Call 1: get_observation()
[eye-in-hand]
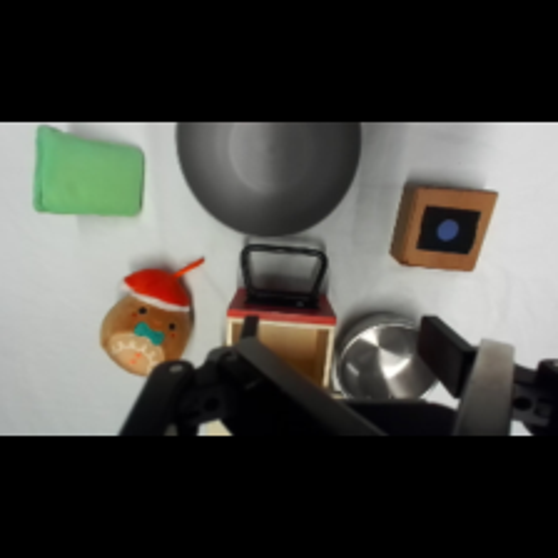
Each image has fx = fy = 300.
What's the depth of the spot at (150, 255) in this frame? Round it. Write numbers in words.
Thirty-nine centimetres.
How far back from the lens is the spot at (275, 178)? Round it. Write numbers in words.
Thirty-five centimetres.
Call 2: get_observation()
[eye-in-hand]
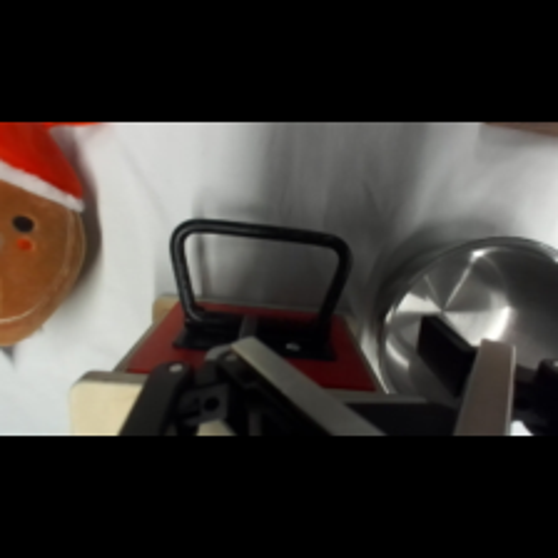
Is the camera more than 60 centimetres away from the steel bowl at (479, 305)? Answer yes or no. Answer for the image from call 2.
No.
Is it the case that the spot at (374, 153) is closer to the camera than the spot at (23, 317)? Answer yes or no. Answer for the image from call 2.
No.
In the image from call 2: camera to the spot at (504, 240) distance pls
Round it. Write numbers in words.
Eighteen centimetres.
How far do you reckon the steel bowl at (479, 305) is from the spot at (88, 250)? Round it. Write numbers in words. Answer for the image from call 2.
Thirty centimetres.
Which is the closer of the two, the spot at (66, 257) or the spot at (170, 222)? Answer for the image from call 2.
The spot at (66, 257).
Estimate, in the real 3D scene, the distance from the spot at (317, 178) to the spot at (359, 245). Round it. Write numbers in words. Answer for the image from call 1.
Ten centimetres.
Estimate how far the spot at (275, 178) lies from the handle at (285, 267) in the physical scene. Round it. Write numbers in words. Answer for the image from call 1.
Eleven centimetres.
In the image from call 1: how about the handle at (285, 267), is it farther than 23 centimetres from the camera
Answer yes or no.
Yes.
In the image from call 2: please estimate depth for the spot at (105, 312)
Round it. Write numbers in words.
Twenty-three centimetres.
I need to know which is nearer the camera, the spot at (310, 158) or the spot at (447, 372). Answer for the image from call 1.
The spot at (447, 372).
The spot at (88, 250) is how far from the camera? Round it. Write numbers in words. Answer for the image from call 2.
Twenty-two centimetres.
